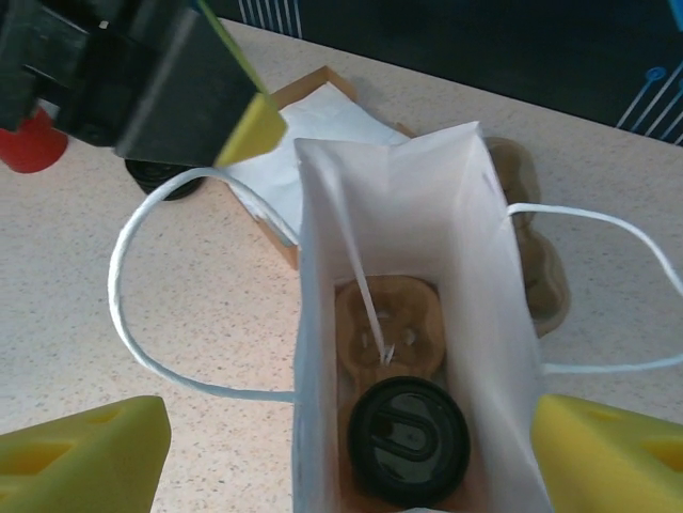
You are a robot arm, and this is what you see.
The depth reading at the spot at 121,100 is 14.7 centimetres.
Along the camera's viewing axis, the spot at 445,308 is 39.8 centimetres out.
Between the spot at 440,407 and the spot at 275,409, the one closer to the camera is the spot at 440,407.
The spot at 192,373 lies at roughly 45.0 centimetres from the camera.
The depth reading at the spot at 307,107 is 57.6 centimetres.
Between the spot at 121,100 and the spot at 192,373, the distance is 36.2 centimetres.
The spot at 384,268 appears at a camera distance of 40.6 centimetres.
